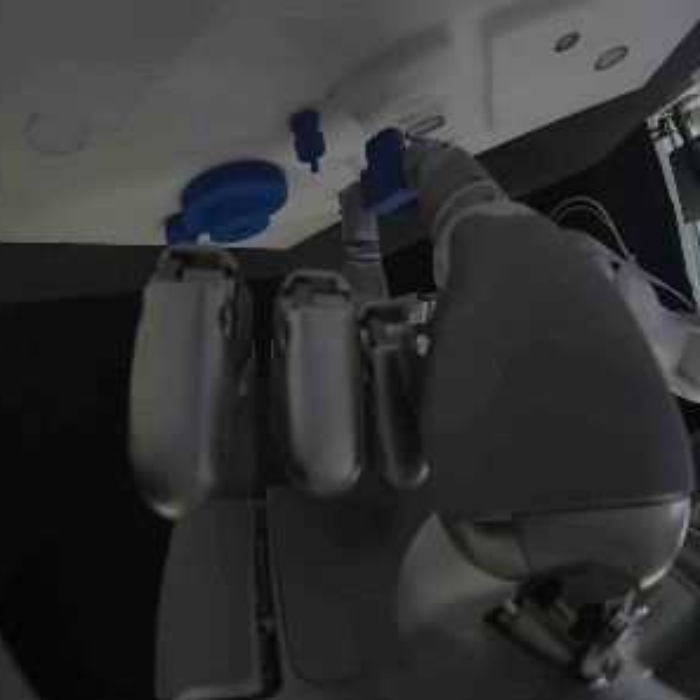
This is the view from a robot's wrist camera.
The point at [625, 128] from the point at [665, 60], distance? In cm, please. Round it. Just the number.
21
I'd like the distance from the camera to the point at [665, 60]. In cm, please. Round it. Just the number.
12
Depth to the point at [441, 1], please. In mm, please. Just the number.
76
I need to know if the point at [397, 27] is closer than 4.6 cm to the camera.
Nope
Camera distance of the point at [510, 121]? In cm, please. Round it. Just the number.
18
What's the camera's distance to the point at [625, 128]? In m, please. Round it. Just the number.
0.27
